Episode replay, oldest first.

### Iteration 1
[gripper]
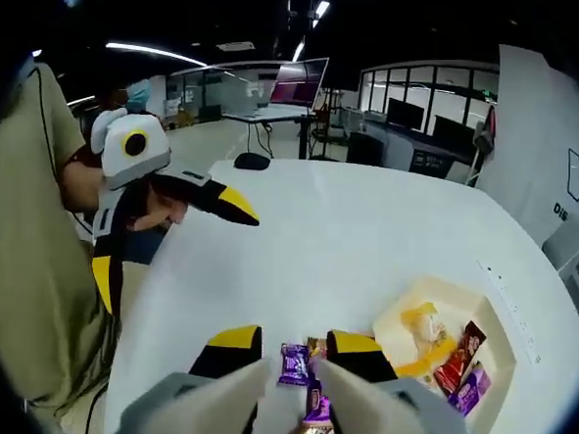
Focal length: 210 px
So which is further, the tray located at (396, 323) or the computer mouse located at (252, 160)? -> The computer mouse.
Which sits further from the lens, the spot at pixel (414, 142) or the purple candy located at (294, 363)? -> The spot at pixel (414, 142).

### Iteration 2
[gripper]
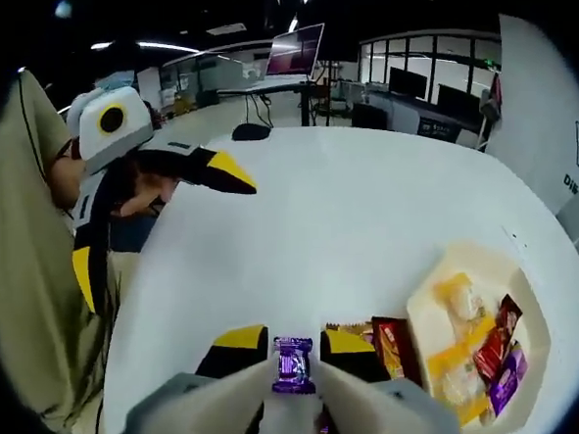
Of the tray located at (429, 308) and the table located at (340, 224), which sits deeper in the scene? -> The table.

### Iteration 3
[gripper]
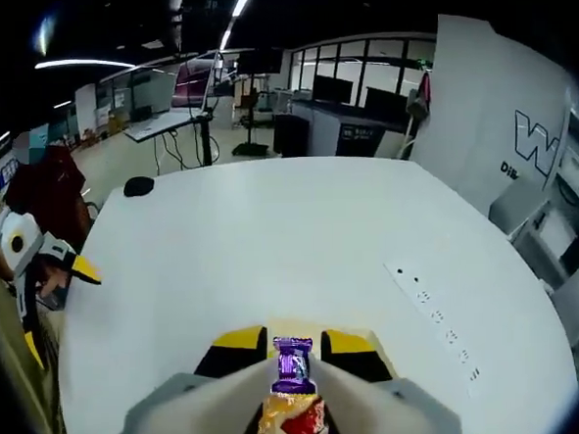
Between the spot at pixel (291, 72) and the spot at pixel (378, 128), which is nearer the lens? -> The spot at pixel (378, 128).
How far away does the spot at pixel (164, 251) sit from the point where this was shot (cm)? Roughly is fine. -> Approximately 29 cm.
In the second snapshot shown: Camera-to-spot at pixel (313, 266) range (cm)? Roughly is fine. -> Approximately 19 cm.
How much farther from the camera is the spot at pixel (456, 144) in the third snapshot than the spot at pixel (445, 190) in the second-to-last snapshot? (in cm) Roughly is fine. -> 122 cm.

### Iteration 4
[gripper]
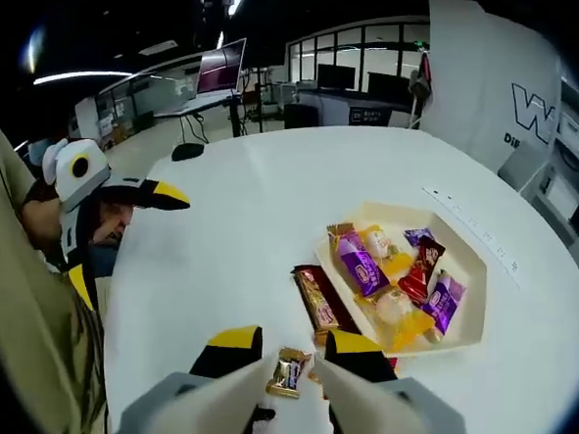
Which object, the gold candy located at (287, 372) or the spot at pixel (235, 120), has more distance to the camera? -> The spot at pixel (235, 120).

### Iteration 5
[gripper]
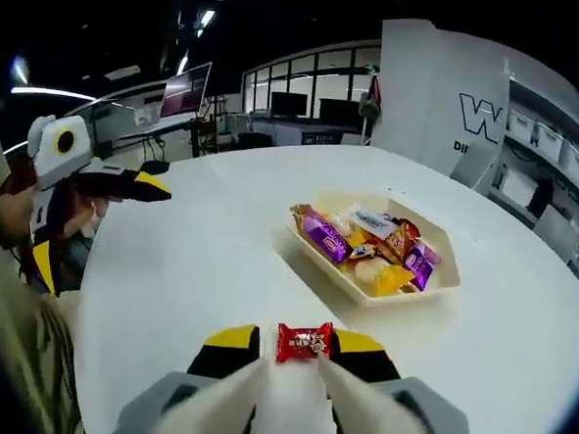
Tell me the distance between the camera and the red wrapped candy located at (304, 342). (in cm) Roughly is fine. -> Approximately 13 cm.
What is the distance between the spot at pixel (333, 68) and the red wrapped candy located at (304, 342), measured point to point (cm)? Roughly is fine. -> Approximately 451 cm.
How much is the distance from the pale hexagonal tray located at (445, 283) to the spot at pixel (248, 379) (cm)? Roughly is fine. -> Approximately 20 cm.
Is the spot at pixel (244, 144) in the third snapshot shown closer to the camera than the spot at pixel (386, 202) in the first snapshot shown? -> No.
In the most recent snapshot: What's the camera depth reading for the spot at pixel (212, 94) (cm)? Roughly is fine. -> Approximately 214 cm.

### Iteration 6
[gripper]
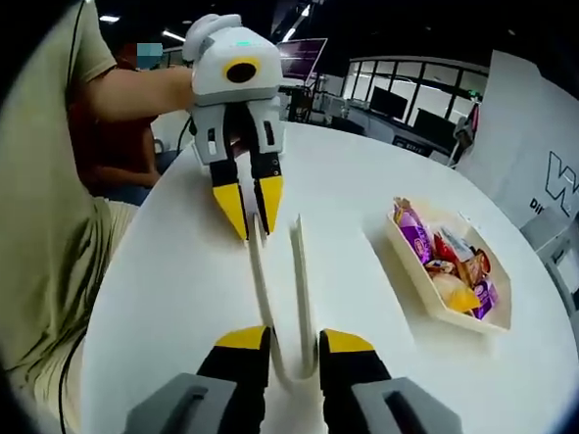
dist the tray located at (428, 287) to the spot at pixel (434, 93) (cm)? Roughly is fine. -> Approximately 440 cm.
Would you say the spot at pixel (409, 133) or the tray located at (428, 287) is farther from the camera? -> The spot at pixel (409, 133).
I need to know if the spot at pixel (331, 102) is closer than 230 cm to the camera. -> No.
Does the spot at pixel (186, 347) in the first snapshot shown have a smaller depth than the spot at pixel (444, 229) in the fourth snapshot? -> Yes.
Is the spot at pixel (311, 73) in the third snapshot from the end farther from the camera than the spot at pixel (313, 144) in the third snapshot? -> Yes.
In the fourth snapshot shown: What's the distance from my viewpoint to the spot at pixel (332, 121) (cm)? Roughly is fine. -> Approximately 219 cm.
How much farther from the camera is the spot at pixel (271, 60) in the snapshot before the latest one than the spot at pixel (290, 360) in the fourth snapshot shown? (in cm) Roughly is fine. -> 405 cm.
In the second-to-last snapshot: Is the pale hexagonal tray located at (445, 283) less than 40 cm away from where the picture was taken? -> Yes.
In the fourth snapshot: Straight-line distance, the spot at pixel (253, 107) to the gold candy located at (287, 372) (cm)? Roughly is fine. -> Approximately 472 cm.
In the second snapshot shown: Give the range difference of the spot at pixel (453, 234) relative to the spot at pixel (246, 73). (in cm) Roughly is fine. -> Approximately -399 cm.
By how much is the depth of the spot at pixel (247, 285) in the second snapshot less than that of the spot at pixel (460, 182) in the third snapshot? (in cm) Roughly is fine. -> 139 cm.
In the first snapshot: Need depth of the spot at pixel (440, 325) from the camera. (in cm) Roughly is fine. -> Approximately 15 cm.
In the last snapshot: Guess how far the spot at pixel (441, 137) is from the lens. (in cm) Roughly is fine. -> Approximately 235 cm.
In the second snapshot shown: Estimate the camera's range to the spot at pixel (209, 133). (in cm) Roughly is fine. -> Approximately 300 cm.
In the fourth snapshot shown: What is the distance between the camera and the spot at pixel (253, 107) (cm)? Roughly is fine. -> Approximately 403 cm.
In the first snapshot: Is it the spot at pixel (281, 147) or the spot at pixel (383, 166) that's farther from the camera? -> The spot at pixel (281, 147).
